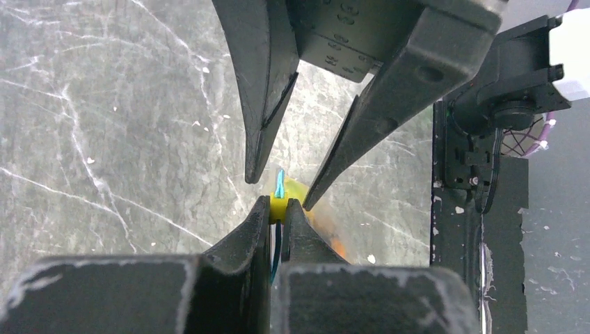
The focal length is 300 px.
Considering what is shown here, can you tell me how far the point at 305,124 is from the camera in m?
0.41

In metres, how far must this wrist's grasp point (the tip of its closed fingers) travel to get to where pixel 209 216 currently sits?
0.26

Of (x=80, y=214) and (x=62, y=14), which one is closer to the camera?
(x=80, y=214)

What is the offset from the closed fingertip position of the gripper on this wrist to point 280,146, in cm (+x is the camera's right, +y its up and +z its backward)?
(-1.2, 4.7, -25.0)

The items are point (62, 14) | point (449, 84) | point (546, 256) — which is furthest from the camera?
point (62, 14)

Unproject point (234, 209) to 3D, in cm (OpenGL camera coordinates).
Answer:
(-7.7, -5.2, -38.4)

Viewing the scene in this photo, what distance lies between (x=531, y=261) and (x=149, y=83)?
1.813 feet

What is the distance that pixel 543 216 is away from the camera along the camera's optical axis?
1.248ft

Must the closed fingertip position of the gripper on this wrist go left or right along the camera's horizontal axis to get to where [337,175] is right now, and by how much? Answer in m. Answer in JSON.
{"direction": "right", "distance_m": 0.028}

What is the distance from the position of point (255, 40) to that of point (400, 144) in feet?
1.10

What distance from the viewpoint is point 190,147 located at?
39.9 centimetres

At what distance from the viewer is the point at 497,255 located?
1.215ft

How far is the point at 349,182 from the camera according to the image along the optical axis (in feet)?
1.28

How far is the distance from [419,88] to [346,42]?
45 millimetres

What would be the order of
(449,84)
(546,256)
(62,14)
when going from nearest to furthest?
(449,84), (546,256), (62,14)

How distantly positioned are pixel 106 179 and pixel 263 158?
1.056 ft

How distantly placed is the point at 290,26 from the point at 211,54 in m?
0.34

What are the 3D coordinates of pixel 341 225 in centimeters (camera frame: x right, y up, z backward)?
(6.0, -7.1, -38.1)

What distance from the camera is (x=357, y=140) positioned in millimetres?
131

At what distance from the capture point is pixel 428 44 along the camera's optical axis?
0.08m

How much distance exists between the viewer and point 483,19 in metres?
0.08

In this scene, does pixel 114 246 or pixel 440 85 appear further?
pixel 114 246

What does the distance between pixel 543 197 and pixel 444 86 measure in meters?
0.41

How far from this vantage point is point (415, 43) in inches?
3.19

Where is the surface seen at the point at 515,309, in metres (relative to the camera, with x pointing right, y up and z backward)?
(0.268, -0.171, -0.359)

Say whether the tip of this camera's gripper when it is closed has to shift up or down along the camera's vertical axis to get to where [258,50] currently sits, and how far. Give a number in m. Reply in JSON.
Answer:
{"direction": "up", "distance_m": 0.060}

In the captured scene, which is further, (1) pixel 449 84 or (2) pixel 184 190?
(2) pixel 184 190
